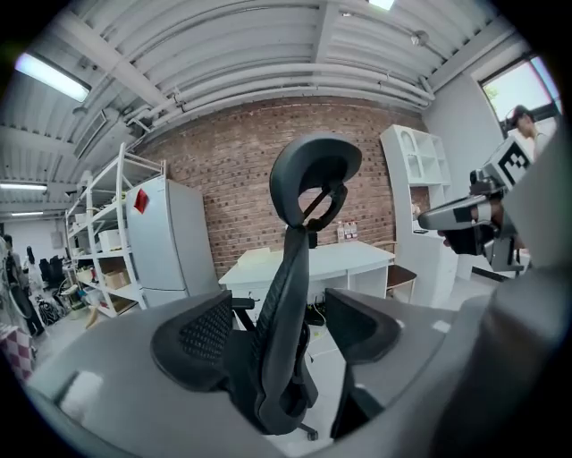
Of the spot at pixel (363,262) and the spot at pixel (390,170), the camera is closer to the spot at pixel (363,262).
In this image, the depth of the spot at pixel (182,165) is roughly 1.4 m.
From the spot at pixel (285,145) to the spot at pixel (301,121) it is 0.4 m.
By my estimate, the spot at pixel (285,145) is 1.3 m from the camera.
